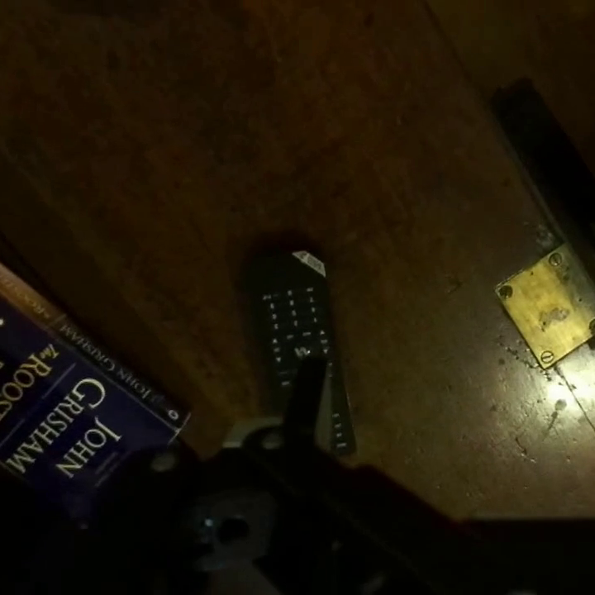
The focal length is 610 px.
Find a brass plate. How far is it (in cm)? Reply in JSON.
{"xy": [552, 308], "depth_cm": 47.3}
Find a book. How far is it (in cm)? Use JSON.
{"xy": [27, 381], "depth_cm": 41.7}
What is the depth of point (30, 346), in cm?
41.1
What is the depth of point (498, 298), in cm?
46.7
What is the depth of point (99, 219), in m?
0.43
